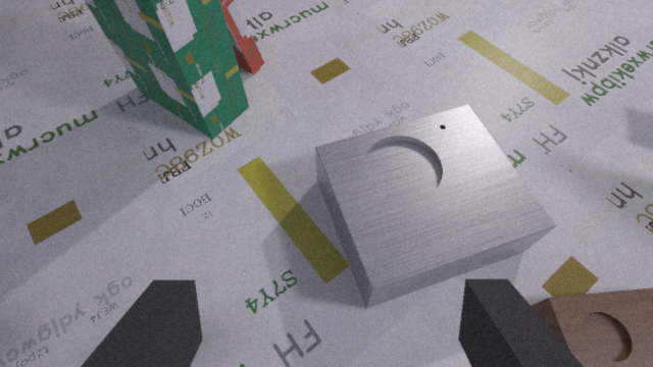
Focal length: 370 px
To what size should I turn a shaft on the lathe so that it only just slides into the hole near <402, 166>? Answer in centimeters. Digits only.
4.5

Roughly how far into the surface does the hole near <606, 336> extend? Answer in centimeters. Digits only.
0.3

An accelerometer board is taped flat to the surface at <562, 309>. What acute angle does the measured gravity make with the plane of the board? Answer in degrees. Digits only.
90

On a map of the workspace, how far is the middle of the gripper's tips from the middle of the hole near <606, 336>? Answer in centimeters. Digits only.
13.3

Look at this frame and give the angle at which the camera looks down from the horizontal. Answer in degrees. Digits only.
59

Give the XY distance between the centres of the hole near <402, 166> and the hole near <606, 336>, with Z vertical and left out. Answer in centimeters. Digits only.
12.7

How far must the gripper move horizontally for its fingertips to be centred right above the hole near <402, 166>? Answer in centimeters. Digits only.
10.3

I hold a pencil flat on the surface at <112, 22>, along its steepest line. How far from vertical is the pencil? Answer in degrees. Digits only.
0

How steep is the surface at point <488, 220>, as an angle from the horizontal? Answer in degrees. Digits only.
0

